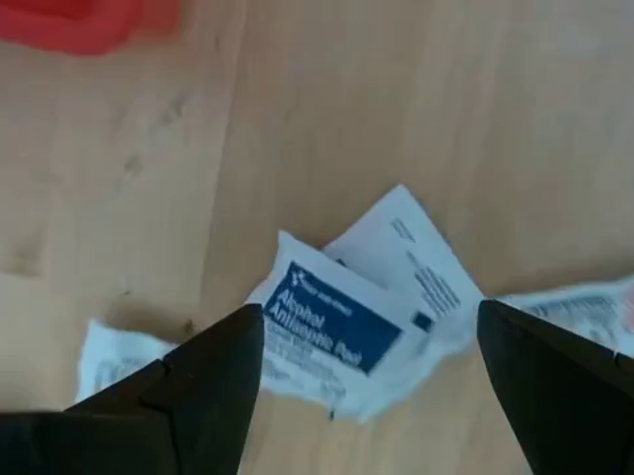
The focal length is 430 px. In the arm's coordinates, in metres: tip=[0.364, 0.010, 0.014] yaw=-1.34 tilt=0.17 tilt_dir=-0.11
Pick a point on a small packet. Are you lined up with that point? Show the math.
Small packet: at (346, 335)
Where the gripper would land: (364, 307)
Gap right in the image ≈ -0.005 m
Gap up in the image ≈ -0.008 m
Image right, in the arm's axes = (cos(yaw), sin(yaw)) = (cos(-1.34), sin(-1.34)) = (0.229, -0.973)
Image up, in the arm's axes = (-sin(yaw), cos(yaw)) = (0.973, 0.229)
Move = gap right × image right + gap up × image up = -0.005 × (0.229, -0.973) + (-0.008) × (0.973, 0.229) = (-0.009, 0.003) m
Goal = tip + move = (0.364, 0.010) + (-0.009, 0.003) = (0.355, 0.013) m
Distance to move = √((-0.009)² + 0.003²) = 0.009 m
Lined up (within 0.02 m)? 0.009 < 0.02, so yes
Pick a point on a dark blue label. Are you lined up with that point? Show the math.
Dark blue label: at (308, 308)
Where the gripper would land: (364, 307)
Gap right in the image ≈ -0.016 m
Gap up in the image ≈ 0.000 m
Image right, in the arm's axes = (cos(yaw), sin(yaw)) = (cos(-1.34), sin(-1.34)) = (0.229, -0.973)
Image up, in the arm's axes = (-sin(yaw), cos(yaw)) = (0.973, 0.229)
Move = gap right × image right + gap up × image up = -0.016 × (0.229, -0.973) + 0.000 × (0.973, 0.229) = (-0.004, 0.016) m
Goal = tip + move = (0.364, 0.010) + (-0.004, 0.016) = (0.360, 0.026) m
Distance to move = √((-0.004)² + 0.016²) = 0.016 m
Lined up (within 0.02 m)? 0.016 < 0.02, so yes
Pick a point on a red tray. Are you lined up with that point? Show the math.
Red tray: at (79, 27)
Where the gripper would land: (364, 307)
Gap right in the image ≈ -0.046 m
Gap up in the image ≈ 0.058 m
Image right, in the arm's axes = (cos(yaw), sin(yaw)) = (cos(-1.34), sin(-1.34)) = (0.229, -0.973)
Image up, in the arm's axes = (-sin(yaw), cos(yaw)) = (0.973, 0.229)
Move = gap right × image right + gap up × image up = -0.046 × (0.229, -0.973) + 0.058 × (0.973, 0.229) = (0.046, 0.058) m
Goal = tip + move = (0.364, 0.010) + (0.046, 0.058) = (0.410, 0.068) m
Distance to move = √(0.046² + 0.058²) = 0.074 m
Lined up (within 0.02 m)? 0.074 ≥ 0.02, so no
